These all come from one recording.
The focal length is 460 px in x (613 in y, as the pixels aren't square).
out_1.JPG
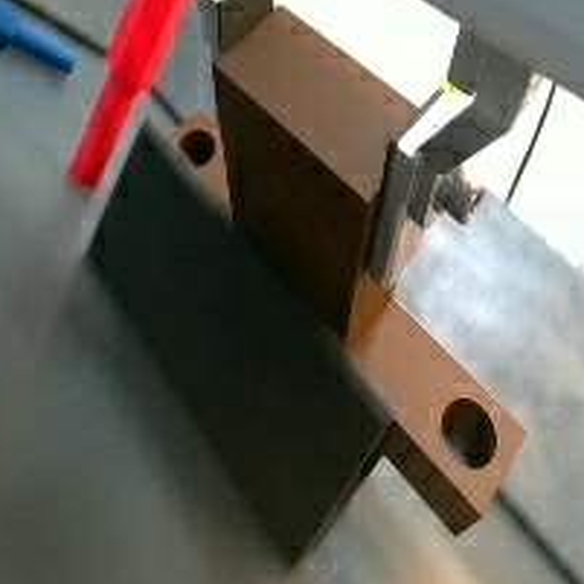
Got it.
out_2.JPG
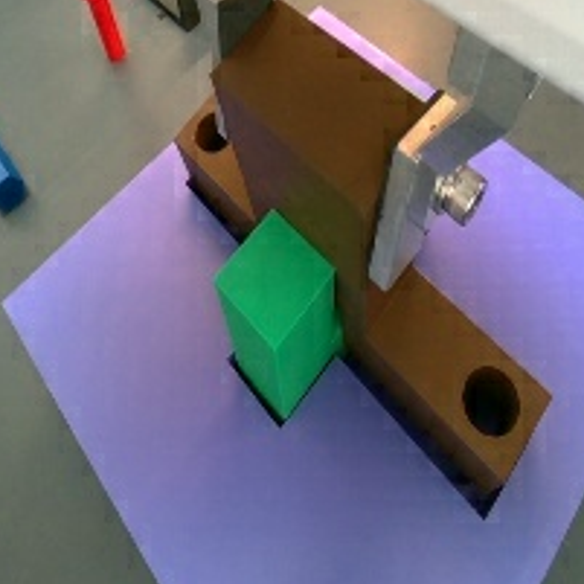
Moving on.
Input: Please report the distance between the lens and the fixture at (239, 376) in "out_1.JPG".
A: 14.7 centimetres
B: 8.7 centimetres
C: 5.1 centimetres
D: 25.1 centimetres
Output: A
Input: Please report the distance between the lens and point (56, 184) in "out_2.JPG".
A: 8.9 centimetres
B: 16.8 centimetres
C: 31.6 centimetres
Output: C
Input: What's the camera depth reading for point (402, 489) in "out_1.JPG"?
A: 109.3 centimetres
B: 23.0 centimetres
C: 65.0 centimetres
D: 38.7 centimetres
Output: B
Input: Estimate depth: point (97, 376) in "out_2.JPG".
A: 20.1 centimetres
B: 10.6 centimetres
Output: A
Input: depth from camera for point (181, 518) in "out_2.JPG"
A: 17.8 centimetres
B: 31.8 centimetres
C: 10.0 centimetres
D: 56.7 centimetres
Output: A
